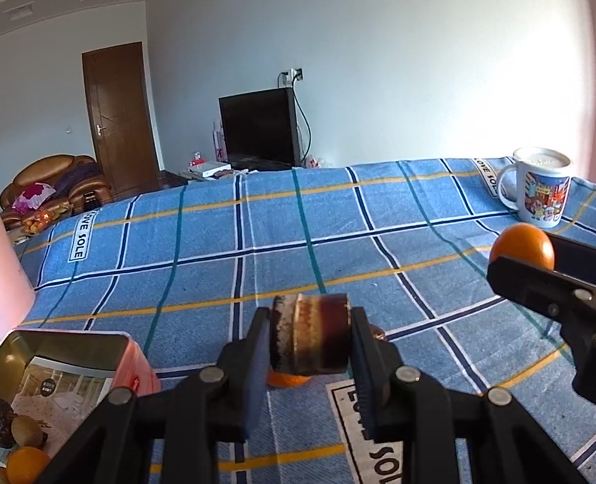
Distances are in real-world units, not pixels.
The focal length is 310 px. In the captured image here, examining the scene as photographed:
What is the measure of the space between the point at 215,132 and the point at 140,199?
2102mm

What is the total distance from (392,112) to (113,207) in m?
1.213

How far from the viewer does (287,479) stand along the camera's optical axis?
0.411ft

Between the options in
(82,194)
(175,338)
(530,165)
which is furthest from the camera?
(82,194)

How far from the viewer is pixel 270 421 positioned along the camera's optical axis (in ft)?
0.526

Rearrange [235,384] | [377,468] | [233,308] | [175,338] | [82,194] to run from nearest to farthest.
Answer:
[235,384]
[377,468]
[175,338]
[233,308]
[82,194]

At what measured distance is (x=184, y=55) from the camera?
8.205 ft

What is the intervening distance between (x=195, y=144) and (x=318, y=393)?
125.61 inches

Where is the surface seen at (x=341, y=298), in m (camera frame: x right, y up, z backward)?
(0.017, -0.022, -0.116)

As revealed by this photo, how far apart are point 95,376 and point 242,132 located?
1879 mm

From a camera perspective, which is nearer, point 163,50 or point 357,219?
point 357,219

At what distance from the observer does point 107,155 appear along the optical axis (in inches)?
135.92

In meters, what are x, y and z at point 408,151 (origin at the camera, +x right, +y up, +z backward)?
(0.487, 0.402, -1.259)

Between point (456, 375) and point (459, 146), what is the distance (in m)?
1.151

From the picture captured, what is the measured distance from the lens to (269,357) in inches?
3.99

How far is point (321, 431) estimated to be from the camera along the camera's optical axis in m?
0.152

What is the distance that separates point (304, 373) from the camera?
10.9 cm

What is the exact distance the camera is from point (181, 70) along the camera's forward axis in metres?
2.644

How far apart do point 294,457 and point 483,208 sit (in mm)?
398

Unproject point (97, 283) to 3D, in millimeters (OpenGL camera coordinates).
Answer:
(-239, -50, -309)

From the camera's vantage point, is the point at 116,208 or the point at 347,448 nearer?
the point at 347,448

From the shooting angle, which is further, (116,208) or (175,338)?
(116,208)

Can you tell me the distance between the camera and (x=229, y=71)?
204.0 centimetres
